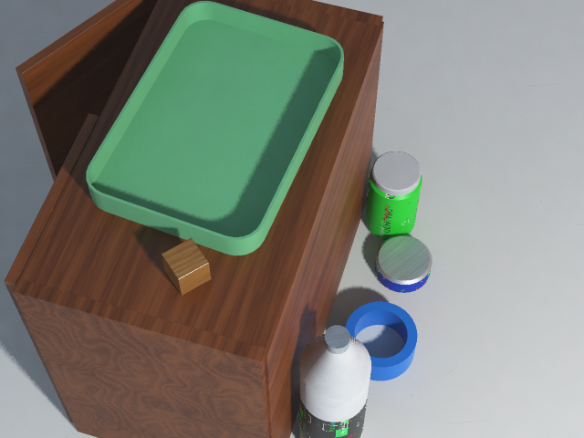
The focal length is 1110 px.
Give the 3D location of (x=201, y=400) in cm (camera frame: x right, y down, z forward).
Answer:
(-10.7, 21.3, 130.3)

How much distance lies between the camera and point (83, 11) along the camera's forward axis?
1.970 meters

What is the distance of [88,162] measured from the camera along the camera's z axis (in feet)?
4.232

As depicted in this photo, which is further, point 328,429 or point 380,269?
point 380,269

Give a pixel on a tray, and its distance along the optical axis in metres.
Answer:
(217, 127), 1.312 metres

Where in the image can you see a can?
(402, 264)

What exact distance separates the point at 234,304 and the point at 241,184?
15.2 centimetres

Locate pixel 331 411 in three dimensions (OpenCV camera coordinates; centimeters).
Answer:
(4.9, 23.7, 136.7)

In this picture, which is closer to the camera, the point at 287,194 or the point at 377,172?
the point at 287,194

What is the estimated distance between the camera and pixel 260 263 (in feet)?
3.997

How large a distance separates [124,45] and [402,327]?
22.07 inches

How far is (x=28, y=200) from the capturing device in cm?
176.0

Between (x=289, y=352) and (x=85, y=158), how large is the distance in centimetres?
33.4

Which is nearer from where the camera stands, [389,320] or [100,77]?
[100,77]

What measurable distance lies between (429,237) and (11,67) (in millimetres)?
775

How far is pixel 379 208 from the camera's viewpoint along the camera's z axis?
1.647 metres

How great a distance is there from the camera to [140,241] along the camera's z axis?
123.4 cm

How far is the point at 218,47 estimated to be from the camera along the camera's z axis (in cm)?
137.7

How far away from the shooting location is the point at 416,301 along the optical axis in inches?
65.43
